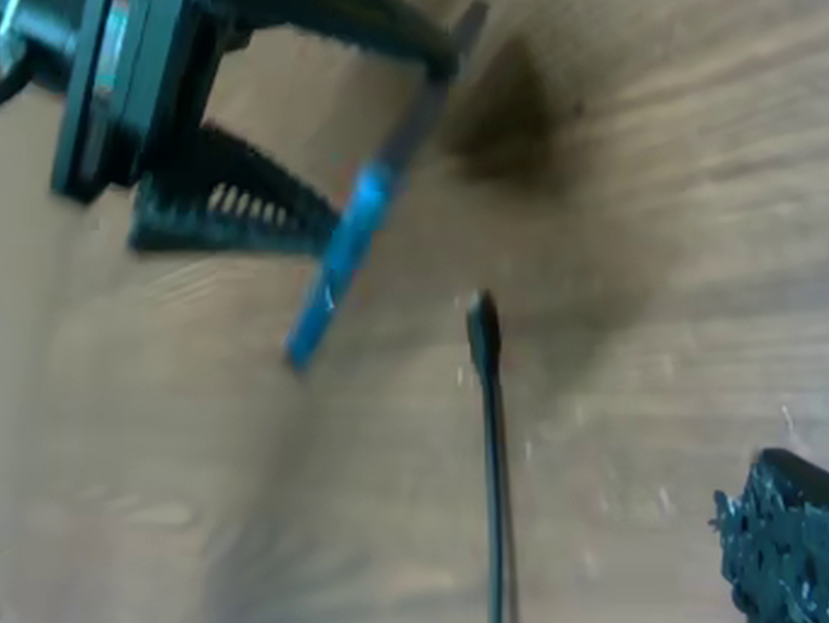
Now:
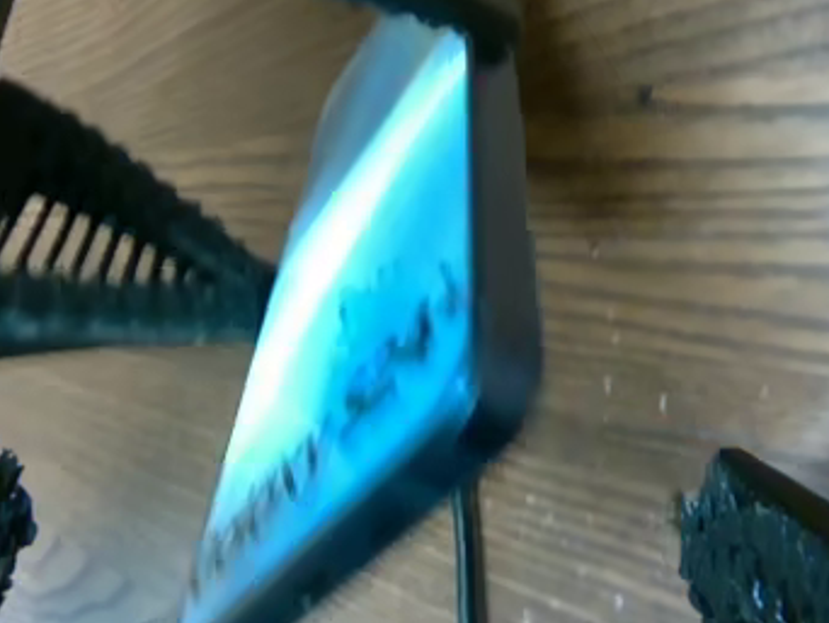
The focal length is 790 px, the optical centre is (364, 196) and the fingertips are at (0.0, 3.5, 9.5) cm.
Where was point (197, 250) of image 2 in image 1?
[299, 205]
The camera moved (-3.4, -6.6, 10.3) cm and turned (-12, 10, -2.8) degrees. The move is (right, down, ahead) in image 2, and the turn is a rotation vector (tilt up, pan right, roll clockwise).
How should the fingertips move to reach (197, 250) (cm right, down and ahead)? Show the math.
Match in image 1: (299, 205)
Lens distortion: small
With the camera's turn undone = (299, 205) rotated by (12, -10, 2.8) degrees = (157, 28)
Disparity in y = 28 - 250 = -222 px
Pixels from centre = 28 - 196 = -168 px
Depth = (focal length * move down - pixels from centre * move ahead) / disparity = (790 * (-6.6) - (-168) * 10.3) / (-222) = (-5214 - (-1730.4)) / (-222) = -3483.6 / (-222) = 15.7 cm
Right of the camera = (x - centre x) * depth / focal length = (197 - 364) * 15.7 / 790 = -3.3 cm
Down from the camera = (y - centre y) * depth / focal length = (250 - 196) * 15.7 / 790 = 1.1 cm
From the fingertips = (right, down, depth) - fingertips = (-3.3, 1.1, 15.7) - (0.0, 3.5, 9.5) = (-3.3, -2.4, 6.2) cm
Is that point where the fingertips would close? no
